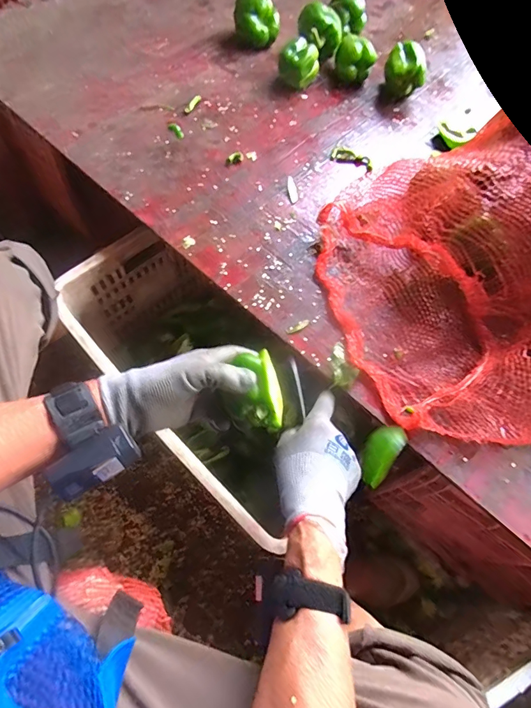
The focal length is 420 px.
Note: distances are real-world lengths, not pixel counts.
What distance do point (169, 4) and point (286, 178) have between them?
52.8cm

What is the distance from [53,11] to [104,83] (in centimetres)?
26.1

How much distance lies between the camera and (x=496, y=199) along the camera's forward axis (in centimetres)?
50.1

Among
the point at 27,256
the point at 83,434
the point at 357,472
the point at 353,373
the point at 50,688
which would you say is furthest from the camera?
the point at 27,256

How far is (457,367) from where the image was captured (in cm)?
51.0

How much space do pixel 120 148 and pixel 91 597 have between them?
2.078 ft

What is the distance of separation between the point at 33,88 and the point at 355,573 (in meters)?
1.013

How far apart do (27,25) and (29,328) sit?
0.675m

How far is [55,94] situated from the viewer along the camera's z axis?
71.3cm

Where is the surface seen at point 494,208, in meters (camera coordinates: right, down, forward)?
(0.275, -0.175, 0.503)

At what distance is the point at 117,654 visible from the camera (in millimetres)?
308

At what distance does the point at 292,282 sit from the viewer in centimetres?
58.3

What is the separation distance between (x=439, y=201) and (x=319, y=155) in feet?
0.801

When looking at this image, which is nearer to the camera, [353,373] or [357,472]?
[357,472]

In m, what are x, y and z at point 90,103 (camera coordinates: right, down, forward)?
(-0.295, -0.422, 0.704)

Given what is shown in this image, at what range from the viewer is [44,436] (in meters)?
0.346

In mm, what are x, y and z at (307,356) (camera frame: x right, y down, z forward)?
(54, 3, 536)

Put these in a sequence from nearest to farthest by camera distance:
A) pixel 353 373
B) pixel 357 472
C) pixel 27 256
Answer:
pixel 357 472
pixel 353 373
pixel 27 256

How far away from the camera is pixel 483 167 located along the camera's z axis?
51.1cm

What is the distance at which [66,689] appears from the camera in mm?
239

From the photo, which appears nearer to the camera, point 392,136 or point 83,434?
point 83,434

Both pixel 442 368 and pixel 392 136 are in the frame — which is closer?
pixel 442 368

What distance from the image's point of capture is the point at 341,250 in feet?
1.984
